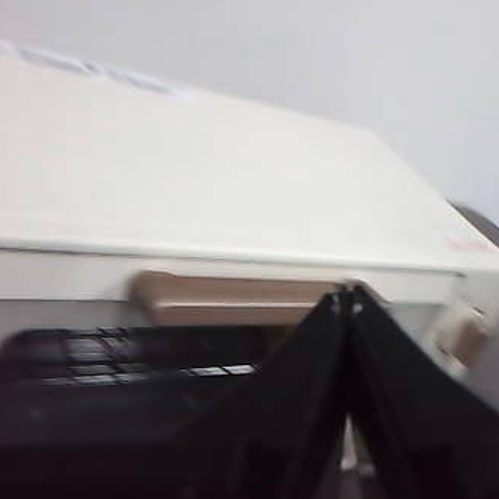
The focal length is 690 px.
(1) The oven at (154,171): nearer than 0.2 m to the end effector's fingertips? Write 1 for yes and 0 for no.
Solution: 0
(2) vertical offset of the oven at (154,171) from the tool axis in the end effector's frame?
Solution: down by 0.051 m
